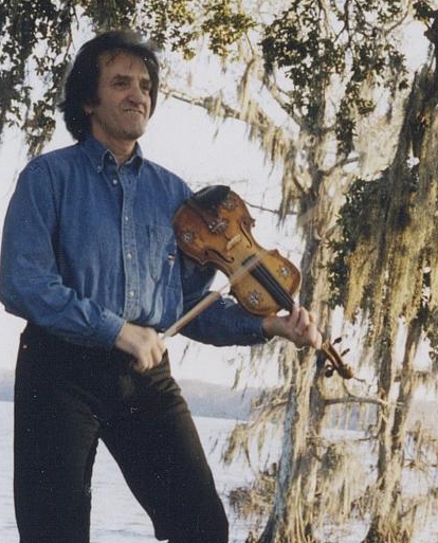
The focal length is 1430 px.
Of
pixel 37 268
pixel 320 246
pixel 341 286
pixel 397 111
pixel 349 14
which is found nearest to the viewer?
pixel 37 268

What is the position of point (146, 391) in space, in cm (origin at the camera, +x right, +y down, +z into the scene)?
(-19, 31, 369)

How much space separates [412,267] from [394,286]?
7.1 inches

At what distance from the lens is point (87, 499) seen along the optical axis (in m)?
3.70

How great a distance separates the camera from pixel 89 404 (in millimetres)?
3656

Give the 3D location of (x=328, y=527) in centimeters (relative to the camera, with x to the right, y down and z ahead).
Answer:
(176, 413, 2314)

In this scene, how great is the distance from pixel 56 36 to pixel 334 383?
1434 centimetres

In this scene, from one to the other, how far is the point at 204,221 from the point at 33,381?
2.13ft

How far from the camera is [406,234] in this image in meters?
8.79

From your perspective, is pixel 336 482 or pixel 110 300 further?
pixel 336 482

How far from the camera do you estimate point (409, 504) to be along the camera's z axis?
2149 centimetres

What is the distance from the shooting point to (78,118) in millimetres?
3924

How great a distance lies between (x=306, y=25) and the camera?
742 cm

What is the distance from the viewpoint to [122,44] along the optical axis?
12.5 feet

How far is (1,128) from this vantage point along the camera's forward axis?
22.5ft

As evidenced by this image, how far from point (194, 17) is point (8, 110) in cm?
116

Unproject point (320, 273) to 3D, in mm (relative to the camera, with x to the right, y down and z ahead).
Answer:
(1352, 30, 19293)

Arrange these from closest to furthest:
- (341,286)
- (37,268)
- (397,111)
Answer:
(37,268) < (341,286) < (397,111)

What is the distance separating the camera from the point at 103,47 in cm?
382

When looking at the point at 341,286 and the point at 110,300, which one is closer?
the point at 110,300

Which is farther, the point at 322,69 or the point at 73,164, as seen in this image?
the point at 322,69

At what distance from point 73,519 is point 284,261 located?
2.87 ft

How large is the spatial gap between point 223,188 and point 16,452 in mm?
893
